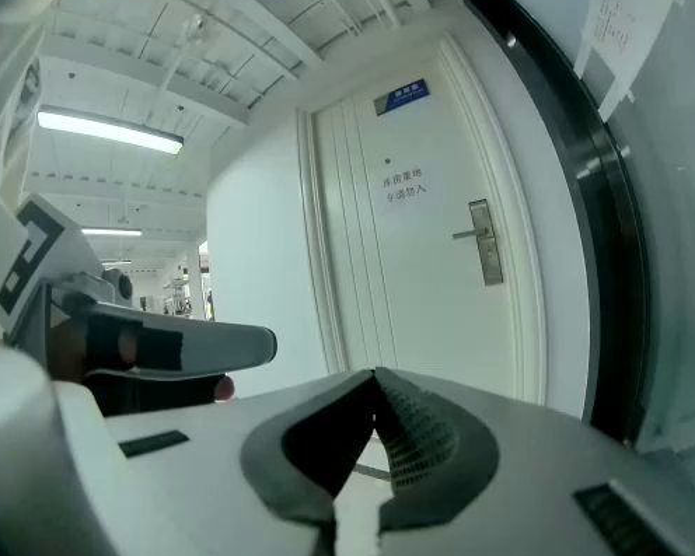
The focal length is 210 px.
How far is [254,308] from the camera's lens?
1.551 meters

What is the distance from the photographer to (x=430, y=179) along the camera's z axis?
0.809 meters

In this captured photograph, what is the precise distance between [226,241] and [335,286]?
1.274m

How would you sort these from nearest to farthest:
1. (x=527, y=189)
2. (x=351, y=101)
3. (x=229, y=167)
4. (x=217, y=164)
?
(x=527, y=189), (x=351, y=101), (x=229, y=167), (x=217, y=164)

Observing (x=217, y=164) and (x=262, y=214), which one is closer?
(x=262, y=214)

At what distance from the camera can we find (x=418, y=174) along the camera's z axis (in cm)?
83.9

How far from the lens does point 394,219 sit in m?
0.921

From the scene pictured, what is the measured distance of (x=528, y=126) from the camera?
523 mm

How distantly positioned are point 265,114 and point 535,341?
2.300 meters

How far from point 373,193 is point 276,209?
2.307 feet

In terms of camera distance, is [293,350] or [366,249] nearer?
[366,249]

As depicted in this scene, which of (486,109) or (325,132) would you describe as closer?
(486,109)

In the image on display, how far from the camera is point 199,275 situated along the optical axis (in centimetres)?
370.2

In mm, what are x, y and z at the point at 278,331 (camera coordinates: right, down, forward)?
(-467, 356, 1394)

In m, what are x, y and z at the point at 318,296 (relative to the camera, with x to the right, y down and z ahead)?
(-0.156, 0.099, 1.149)

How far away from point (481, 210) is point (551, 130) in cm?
43.4

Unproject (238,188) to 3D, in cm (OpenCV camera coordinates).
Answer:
(-94.4, -75.2, 165.9)

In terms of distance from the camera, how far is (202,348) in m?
0.104

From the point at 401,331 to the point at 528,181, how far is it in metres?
0.814

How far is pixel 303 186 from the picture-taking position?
3.864 ft

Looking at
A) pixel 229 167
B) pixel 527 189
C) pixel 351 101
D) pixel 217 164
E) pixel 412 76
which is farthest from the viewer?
pixel 217 164

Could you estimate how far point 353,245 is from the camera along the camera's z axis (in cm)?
105.7

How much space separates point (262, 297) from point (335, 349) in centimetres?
68.5
